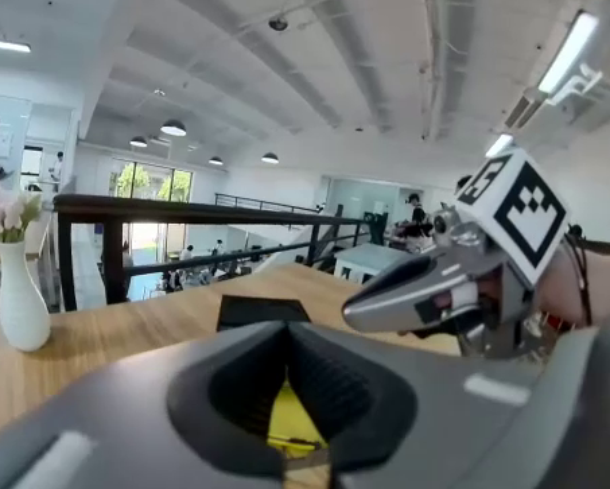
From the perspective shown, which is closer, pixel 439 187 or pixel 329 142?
pixel 439 187

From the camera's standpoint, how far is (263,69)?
3.134m

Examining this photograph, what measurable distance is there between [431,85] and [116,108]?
7711 millimetres

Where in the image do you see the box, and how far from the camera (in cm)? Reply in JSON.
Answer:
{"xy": [260, 313], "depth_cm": 43.9}

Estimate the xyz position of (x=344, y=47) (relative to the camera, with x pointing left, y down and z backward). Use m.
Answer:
(-0.683, -2.896, -2.236)

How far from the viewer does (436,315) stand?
0.139m

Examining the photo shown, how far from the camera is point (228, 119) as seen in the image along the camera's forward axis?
5161 mm

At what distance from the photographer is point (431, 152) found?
4.669 meters

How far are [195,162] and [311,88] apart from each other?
4.507 metres

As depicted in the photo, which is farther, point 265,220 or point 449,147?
point 449,147

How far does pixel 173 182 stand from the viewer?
5.687m

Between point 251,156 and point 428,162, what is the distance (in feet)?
18.341

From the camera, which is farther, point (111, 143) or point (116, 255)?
point (111, 143)

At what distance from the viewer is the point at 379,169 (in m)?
5.296

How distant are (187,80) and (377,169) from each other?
17.495 ft

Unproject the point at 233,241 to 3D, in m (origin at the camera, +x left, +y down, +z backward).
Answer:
(2.898, -0.077, -7.956)

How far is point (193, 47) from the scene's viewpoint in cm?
234.5

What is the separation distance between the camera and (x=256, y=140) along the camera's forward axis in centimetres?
644.8
